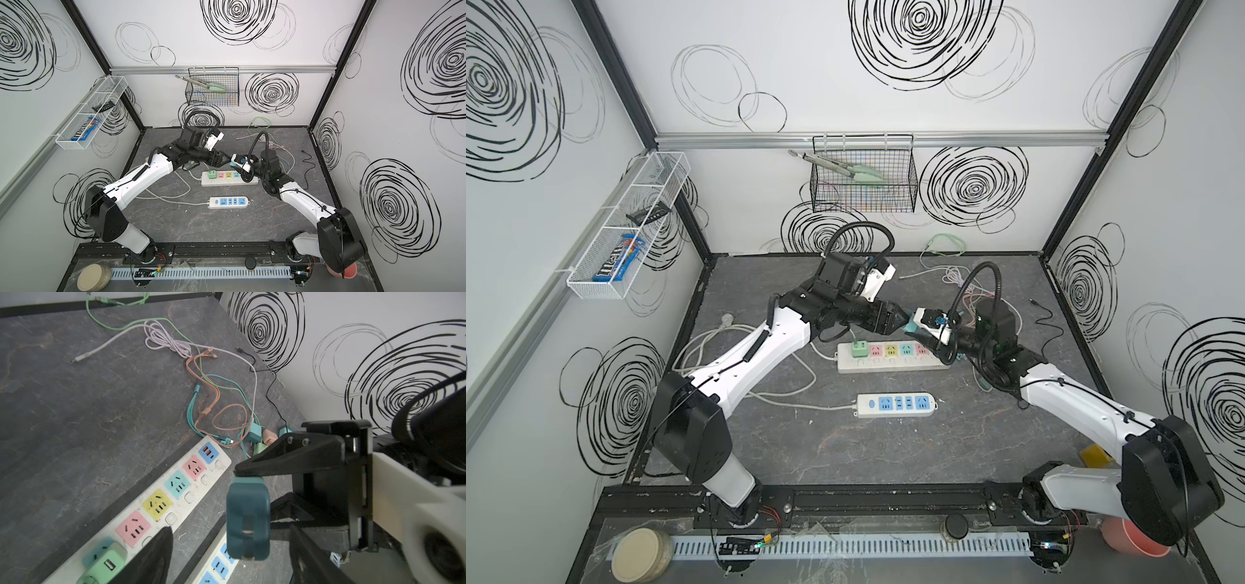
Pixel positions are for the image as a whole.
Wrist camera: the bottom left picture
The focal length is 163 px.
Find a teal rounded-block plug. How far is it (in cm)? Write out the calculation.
Pixel: (248, 514)
Edge pixels: (226, 518), (269, 518)
Size in the image = 269 - 226 = 43 px
True size ≈ 2.6 cm
Depth = focal length × true size / size in the image = 163 × 2.6 / 43 = 9.9 cm
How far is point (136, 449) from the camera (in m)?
0.301
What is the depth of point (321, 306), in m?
0.469
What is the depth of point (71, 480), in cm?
24.5
